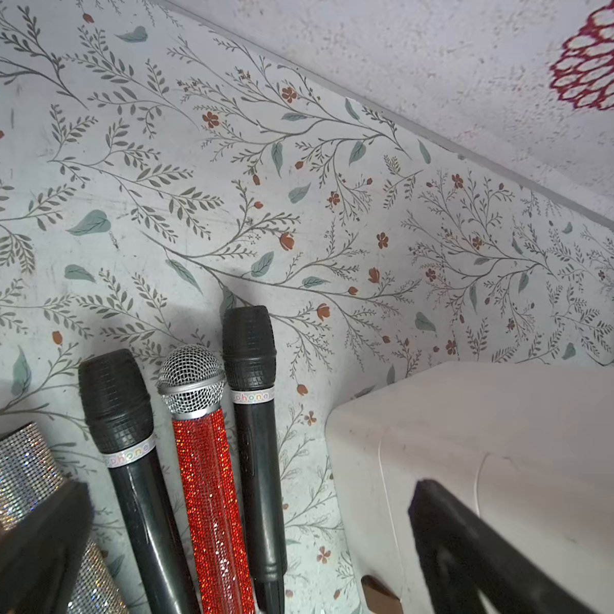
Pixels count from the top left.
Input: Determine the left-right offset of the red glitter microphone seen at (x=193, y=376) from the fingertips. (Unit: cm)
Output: Roughly 4.9 cm left for the red glitter microphone seen at (x=193, y=376).
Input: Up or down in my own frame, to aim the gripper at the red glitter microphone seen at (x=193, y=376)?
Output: For pointing at the red glitter microphone seen at (x=193, y=376), the required vertical shift in the gripper's own frame is down.
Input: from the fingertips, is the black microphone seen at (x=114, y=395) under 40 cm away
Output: Yes
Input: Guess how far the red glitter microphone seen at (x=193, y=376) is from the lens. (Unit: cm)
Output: That's 25.3 cm.
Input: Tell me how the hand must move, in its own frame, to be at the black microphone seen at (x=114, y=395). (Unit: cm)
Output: The fingertips will meet the black microphone seen at (x=114, y=395) after a gripper-frame move of 10.0 cm left, 7.2 cm down and 12.3 cm forward.
